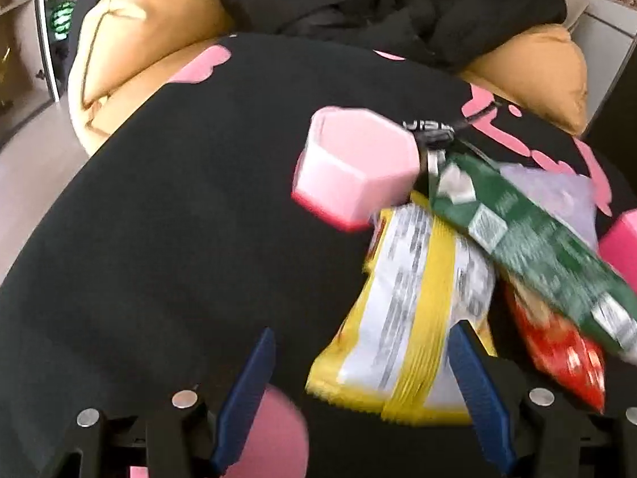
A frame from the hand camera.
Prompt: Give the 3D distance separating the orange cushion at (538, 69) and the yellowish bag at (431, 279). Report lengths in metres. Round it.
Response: 0.41

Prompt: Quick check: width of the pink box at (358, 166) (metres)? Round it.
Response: 0.06

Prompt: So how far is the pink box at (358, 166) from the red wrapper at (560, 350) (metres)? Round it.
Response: 0.13

